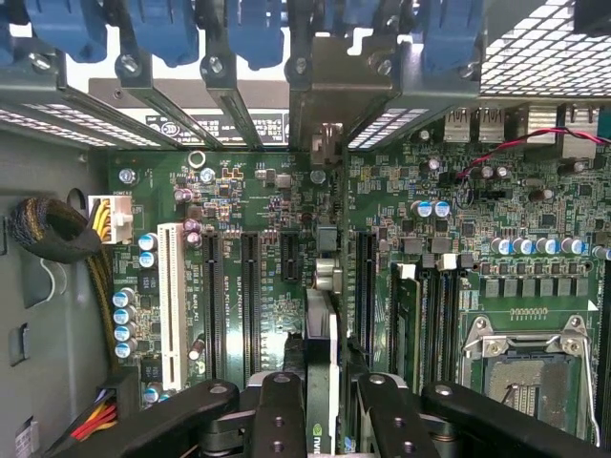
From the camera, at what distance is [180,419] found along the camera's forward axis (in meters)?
0.09

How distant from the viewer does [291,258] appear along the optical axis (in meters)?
0.20

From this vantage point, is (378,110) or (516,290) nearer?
(378,110)

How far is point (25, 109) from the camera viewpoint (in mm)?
109

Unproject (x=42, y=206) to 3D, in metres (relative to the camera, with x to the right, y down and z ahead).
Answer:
(-0.098, -0.010, 0.140)

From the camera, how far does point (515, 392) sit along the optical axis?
0.21m

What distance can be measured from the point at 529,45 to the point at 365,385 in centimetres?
11.2

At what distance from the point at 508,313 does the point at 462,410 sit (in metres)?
0.14

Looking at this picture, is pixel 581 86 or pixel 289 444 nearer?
pixel 289 444

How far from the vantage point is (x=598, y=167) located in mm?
208

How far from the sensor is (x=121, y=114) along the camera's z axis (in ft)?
0.40

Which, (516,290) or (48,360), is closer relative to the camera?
(48,360)

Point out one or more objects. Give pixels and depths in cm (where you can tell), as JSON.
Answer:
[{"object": "gpu", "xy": [324, 329]}, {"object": "green motherboard", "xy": [259, 200], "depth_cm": 20.2}, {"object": "processor socket", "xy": [530, 367], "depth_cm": 21.4}]

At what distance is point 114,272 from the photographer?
0.20m

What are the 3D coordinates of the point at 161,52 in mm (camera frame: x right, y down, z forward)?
(-31, -39, 81)

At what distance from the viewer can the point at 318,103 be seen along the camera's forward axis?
0.11 m

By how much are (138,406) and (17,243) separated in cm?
10.8

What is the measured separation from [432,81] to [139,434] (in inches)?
4.11
